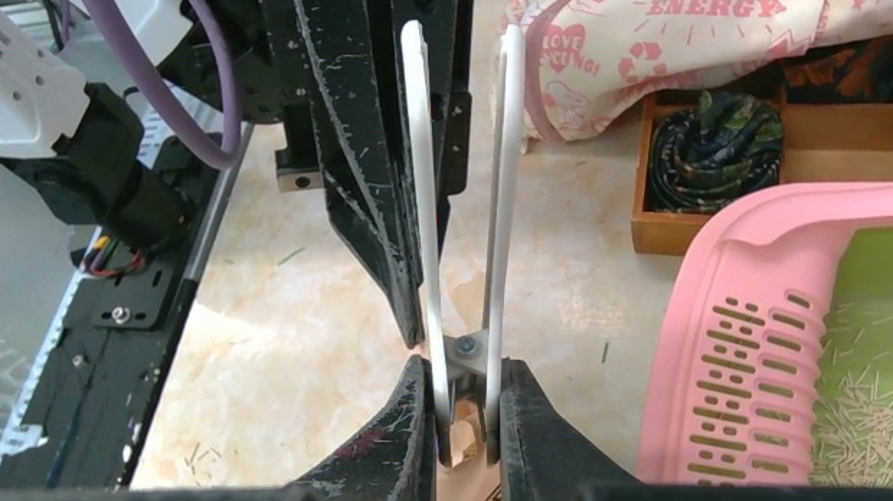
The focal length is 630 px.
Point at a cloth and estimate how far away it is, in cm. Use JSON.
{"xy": [715, 151], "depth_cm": 38.1}
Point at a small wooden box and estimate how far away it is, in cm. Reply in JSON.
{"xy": [859, 143], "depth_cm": 41.5}
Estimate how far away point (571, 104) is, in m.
0.425
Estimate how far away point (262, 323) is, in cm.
49.1
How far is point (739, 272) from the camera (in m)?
0.316
